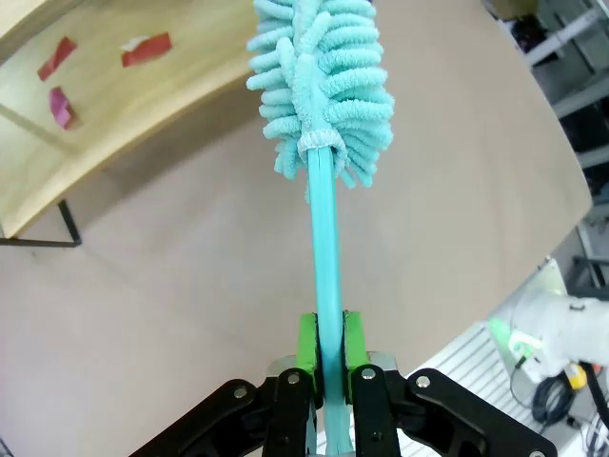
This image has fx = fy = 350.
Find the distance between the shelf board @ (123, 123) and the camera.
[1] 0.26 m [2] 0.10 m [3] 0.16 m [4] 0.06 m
1

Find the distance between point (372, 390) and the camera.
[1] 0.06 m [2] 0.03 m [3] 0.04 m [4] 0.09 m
4

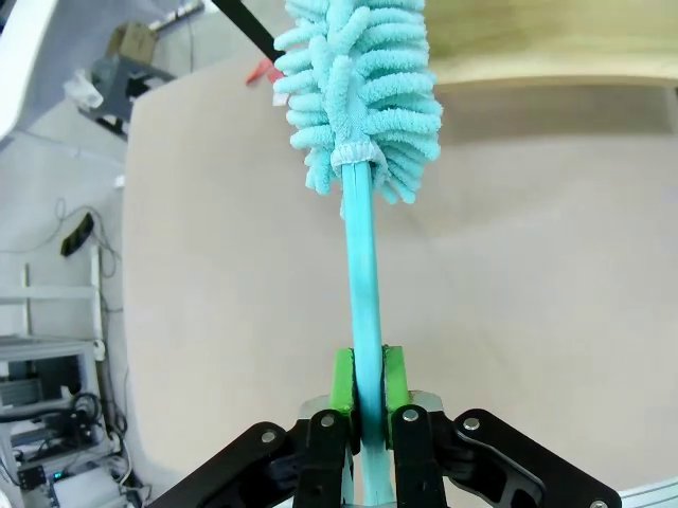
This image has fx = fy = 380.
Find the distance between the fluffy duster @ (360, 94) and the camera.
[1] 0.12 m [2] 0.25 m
1

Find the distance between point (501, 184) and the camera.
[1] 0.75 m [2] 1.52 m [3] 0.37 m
3

